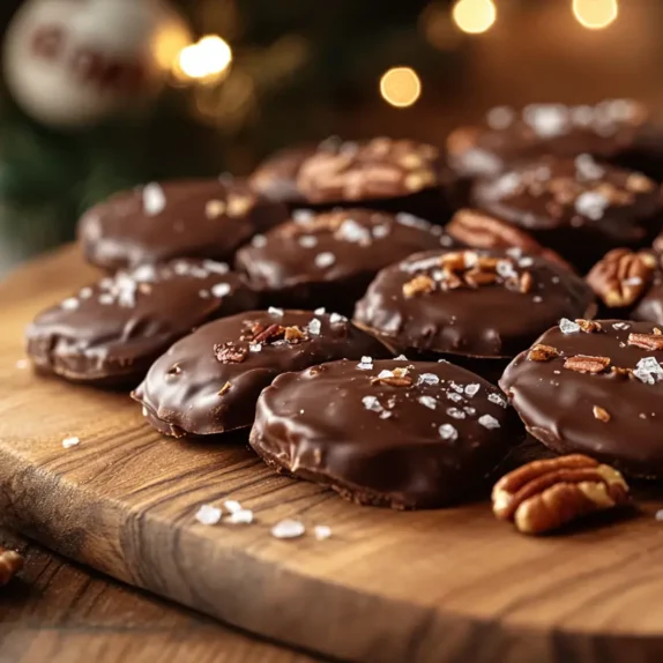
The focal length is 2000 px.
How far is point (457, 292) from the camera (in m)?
0.488
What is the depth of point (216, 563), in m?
0.411
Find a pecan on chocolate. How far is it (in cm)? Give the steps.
Position in the image: (557, 492)
Opposite edges: (493, 504), (624, 479)
Apparent span = √((624 − 493)² + (504 − 479)²) = 133 px
Actual span ≈ 2.8 cm
Distance = focal length × actual span / apparent span = 2000 × 2.8 / 133 = 42.1 cm
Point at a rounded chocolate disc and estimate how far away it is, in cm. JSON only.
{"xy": [640, 396], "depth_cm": 43.5}
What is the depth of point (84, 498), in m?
0.437
